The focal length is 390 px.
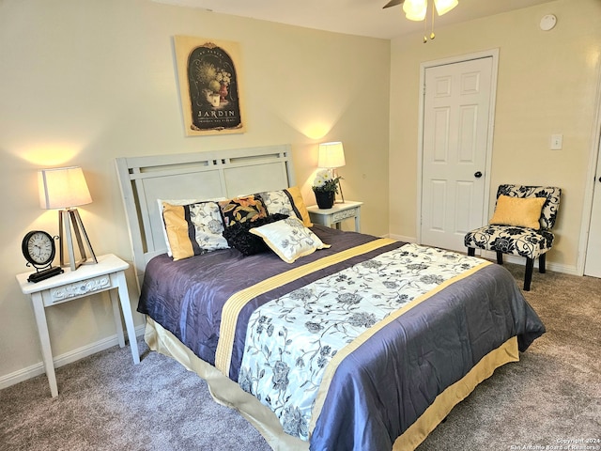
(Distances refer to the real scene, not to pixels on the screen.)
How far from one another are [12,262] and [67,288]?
44 cm

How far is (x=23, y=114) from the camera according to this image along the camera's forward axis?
235 centimetres

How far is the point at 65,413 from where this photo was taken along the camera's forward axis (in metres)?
2.16

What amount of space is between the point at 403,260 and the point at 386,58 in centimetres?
309

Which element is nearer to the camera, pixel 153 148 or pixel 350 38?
pixel 153 148

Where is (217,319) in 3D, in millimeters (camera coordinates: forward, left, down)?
(2049, 440, 500)

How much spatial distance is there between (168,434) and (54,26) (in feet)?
8.15

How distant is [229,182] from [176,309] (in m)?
1.26

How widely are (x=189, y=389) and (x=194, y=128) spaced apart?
6.29 feet

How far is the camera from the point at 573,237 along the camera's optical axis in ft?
11.8

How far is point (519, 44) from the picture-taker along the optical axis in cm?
362

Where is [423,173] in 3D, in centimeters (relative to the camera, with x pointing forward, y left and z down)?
(457, -146, -62)

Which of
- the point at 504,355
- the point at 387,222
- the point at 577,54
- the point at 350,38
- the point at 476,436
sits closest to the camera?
the point at 476,436

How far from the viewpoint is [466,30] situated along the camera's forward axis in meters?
3.91

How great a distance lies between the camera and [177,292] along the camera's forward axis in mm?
2383

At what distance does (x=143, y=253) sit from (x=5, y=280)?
0.81 metres

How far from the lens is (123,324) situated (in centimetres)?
288

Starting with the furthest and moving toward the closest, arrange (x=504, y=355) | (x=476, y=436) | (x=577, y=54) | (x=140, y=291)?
1. (x=577, y=54)
2. (x=140, y=291)
3. (x=504, y=355)
4. (x=476, y=436)

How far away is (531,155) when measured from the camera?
3.72 m

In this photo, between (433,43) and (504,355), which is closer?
(504,355)

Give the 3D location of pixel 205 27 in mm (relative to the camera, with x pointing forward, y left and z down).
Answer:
(3025, 745, -1546)

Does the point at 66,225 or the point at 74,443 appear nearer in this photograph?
the point at 74,443

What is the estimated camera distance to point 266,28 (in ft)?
11.1
